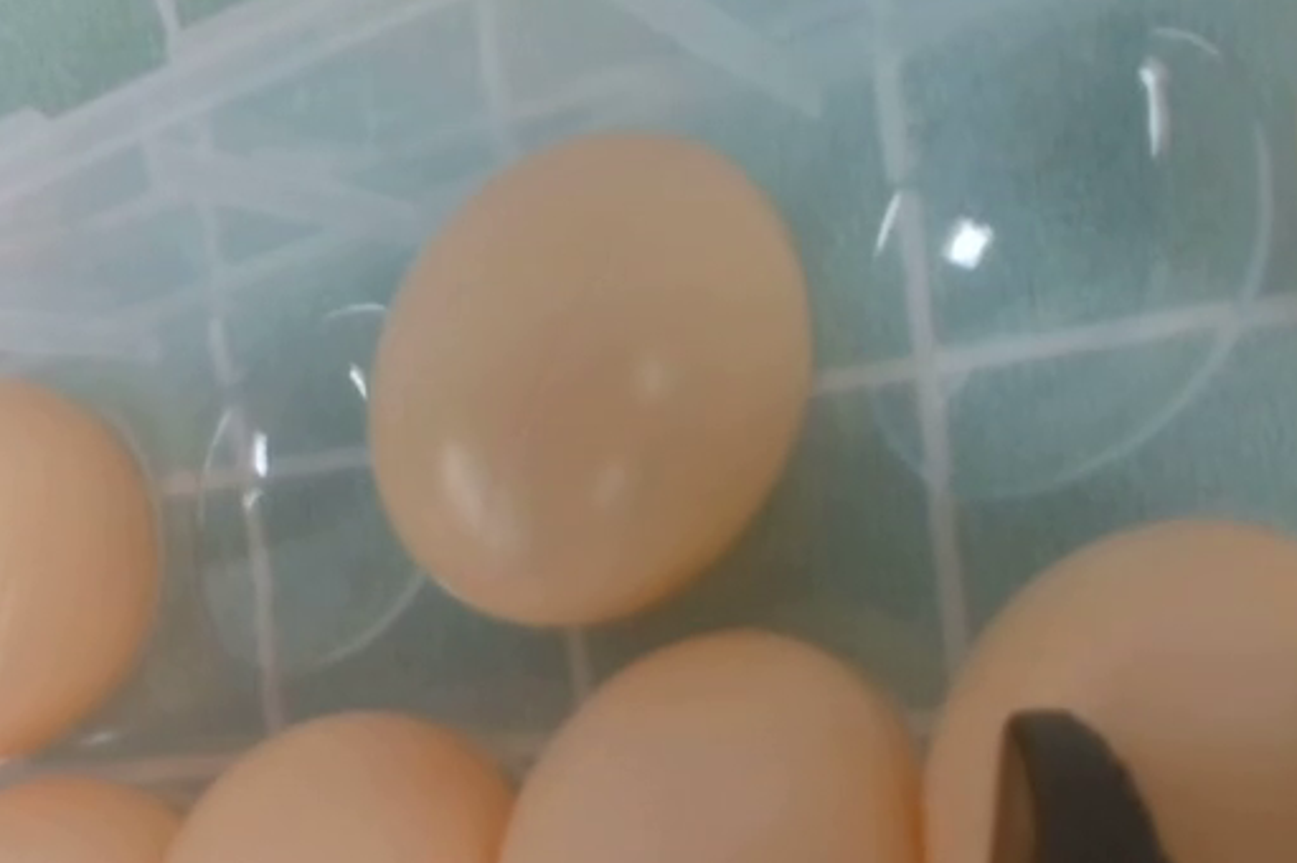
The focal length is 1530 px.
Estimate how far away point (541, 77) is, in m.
0.189
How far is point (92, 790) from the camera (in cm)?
19.2
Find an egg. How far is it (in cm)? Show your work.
Position in the image: (590, 379)
Endpoints: (429, 569), (756, 188)
Apparent size = sqrt((756 - 429)^2 + (569 - 188)^2) = 502 px
Physical size ≈ 5.1 cm
Depth = focal length * physical size / apparent size = 1530 * 5.1 / 502 = 15.5 cm
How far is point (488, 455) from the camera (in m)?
0.149
